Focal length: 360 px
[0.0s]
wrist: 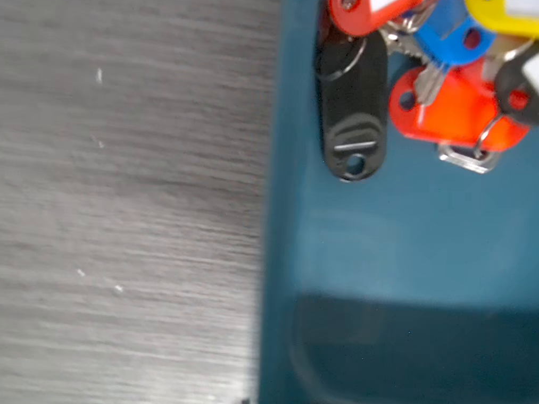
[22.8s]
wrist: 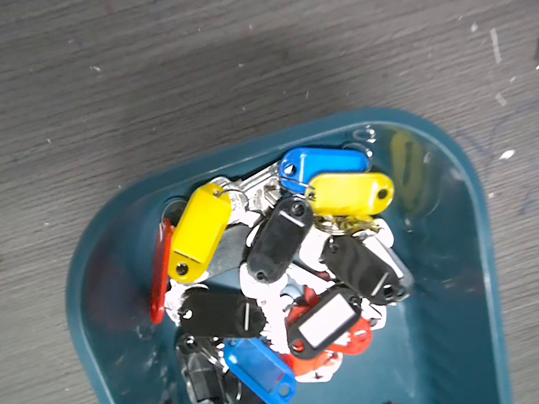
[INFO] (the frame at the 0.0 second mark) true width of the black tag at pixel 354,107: 21 mm
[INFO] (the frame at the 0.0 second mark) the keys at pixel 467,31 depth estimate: 103 mm
